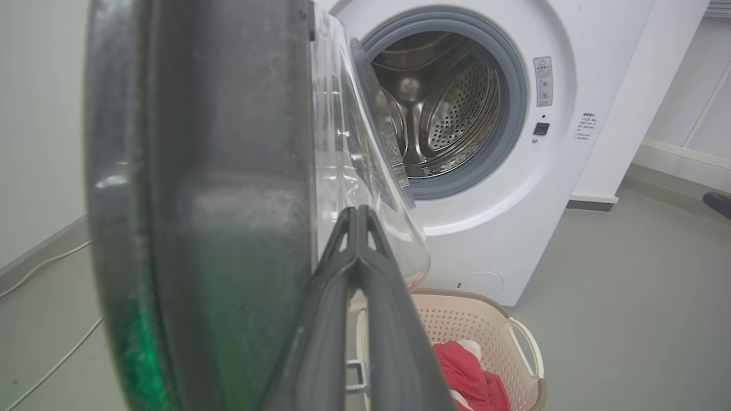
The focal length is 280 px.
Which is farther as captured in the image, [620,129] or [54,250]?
[620,129]

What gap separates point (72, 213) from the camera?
853 millimetres

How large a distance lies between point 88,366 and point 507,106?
0.997m

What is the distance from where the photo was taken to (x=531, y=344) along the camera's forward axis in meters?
0.469

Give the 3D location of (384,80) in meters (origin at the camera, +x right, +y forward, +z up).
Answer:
(0.063, 0.821, 0.346)

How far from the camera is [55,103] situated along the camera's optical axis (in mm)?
741

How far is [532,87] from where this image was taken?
1.540ft

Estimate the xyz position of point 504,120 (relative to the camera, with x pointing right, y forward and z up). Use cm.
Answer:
(26.0, 51.0, 14.2)

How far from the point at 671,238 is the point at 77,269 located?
209.4 centimetres

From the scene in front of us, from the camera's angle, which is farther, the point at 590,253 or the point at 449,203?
the point at 590,253

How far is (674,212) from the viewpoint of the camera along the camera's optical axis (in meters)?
1.230

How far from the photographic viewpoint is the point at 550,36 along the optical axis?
426mm

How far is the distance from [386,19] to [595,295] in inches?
36.76

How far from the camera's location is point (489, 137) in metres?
0.544

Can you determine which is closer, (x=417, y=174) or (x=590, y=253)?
(x=417, y=174)

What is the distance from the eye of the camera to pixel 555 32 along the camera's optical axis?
418 mm

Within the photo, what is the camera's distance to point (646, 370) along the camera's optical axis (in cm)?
60.0

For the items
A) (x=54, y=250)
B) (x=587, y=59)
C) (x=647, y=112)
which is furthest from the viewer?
(x=647, y=112)

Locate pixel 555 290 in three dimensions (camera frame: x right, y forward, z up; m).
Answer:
(0.568, 0.806, -0.275)

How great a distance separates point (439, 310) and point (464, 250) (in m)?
0.145

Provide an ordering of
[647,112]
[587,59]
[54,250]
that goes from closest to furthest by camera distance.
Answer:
1. [587,59]
2. [54,250]
3. [647,112]

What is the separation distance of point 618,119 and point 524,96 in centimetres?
88.7

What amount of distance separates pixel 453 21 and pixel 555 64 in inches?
7.22
